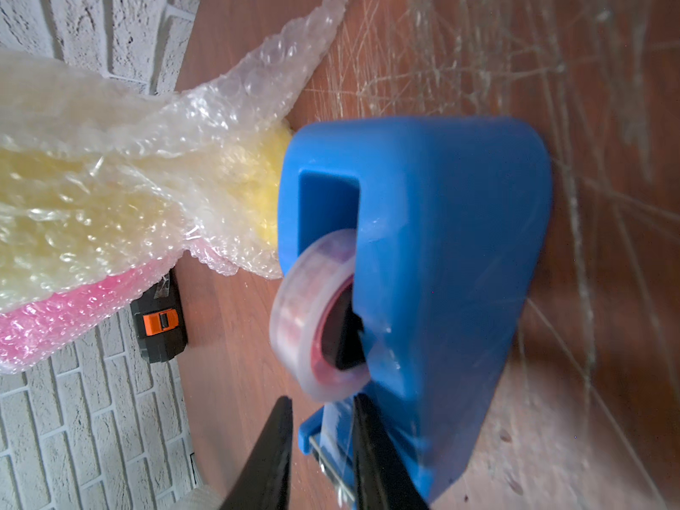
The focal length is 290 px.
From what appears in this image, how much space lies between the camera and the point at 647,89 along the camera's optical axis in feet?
0.194

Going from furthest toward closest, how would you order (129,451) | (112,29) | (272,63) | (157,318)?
(129,451) > (157,318) > (112,29) > (272,63)

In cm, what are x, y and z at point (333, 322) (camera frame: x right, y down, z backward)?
(-0.2, 1.5, -6.7)

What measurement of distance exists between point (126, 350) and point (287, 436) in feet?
2.846

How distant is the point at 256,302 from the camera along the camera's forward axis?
240 mm

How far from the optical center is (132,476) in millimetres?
725

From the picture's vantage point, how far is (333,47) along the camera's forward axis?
0.120 m

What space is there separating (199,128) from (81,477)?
957 mm

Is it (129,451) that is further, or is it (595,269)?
(129,451)

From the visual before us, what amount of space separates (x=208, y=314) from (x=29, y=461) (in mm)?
663

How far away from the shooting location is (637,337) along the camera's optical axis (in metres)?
0.067

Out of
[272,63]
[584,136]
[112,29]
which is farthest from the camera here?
[112,29]

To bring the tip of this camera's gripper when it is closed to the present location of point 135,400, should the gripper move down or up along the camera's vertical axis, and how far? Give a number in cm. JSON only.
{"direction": "down", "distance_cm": 30.8}

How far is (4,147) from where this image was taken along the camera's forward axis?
82 millimetres

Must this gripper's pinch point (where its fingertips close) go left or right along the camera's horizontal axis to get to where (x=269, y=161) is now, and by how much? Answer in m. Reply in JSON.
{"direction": "left", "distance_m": 0.035}

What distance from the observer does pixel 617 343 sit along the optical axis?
0.070 metres

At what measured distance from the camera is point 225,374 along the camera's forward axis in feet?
1.196

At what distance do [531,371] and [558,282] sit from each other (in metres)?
0.026

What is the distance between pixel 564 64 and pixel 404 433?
9.0cm

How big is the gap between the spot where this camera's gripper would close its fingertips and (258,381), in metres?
0.202

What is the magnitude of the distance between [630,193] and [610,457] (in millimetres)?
60

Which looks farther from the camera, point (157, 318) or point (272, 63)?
point (157, 318)

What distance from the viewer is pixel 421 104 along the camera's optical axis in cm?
9.6

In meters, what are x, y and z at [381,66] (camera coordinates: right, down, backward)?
(0.015, -0.065, -0.105)

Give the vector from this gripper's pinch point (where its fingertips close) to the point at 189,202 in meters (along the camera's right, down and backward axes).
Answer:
(-0.066, -0.071, -0.026)

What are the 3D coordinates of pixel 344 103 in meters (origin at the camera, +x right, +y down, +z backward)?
(0.002, -0.060, -0.121)
